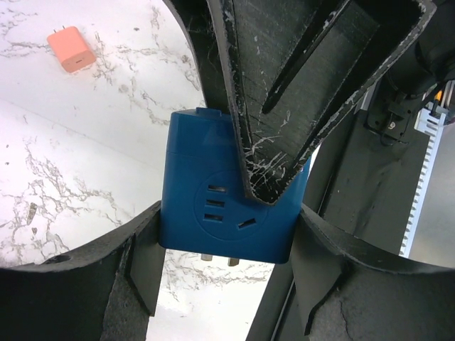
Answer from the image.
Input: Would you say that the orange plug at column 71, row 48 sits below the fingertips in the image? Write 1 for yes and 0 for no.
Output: 0
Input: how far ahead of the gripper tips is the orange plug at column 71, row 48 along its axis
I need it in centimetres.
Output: 26.8 cm
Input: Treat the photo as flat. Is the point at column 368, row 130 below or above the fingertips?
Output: above
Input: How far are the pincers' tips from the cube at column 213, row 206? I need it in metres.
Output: 0.033 m
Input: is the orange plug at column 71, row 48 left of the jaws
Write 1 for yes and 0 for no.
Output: 1
